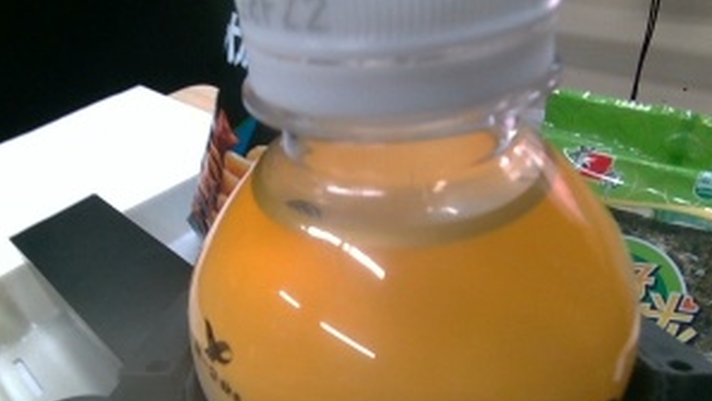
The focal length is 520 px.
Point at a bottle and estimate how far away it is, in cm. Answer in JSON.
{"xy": [414, 313], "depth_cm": 5.5}
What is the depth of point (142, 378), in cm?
7.0
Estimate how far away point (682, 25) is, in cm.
108.1
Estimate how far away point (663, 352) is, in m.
0.075
